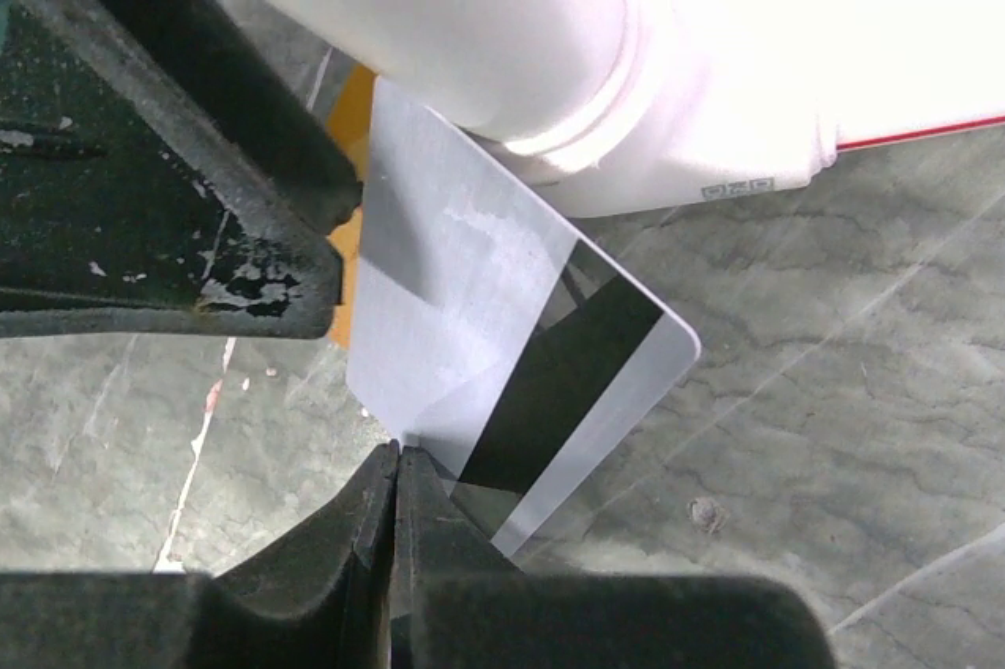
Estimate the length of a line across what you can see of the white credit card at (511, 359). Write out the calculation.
True size ~ 5.7 cm
Edge pixels: (365, 219), (609, 452)
Apparent size = sqrt((609 - 365)**2 + (452 - 219)**2) = 337 px
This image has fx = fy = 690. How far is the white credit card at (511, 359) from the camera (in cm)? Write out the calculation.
Distance from the camera = focal length * true size / apparent size = 690 * 5.7 / 337 = 11.7 cm
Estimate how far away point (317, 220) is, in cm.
14.1
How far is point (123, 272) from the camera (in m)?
0.09
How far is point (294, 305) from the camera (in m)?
0.09
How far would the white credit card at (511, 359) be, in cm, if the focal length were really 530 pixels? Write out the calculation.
Distance from the camera = focal length * true size / apparent size = 530 * 5.7 / 337 = 9.0 cm
